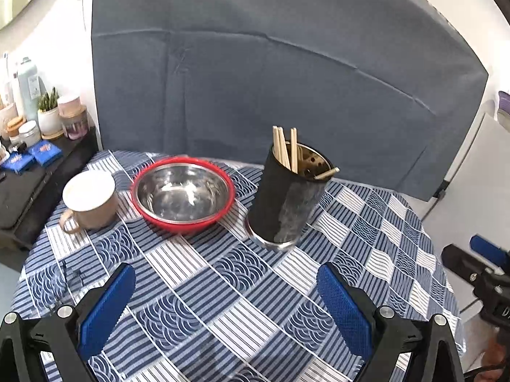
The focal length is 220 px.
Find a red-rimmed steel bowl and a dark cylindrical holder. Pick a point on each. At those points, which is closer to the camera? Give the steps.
Red-rimmed steel bowl: pixel (180, 193), depth ≈ 42.5 cm
Dark cylindrical holder: pixel (285, 198), depth ≈ 31.1 cm
Compare the depths: 31.1 < 42.5
Closer: dark cylindrical holder
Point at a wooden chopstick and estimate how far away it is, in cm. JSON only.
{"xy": [332, 172], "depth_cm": 29.0}
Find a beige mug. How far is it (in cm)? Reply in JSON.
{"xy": [89, 197], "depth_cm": 32.0}
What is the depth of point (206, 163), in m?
0.441
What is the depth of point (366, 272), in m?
0.374
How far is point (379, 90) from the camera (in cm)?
38.7
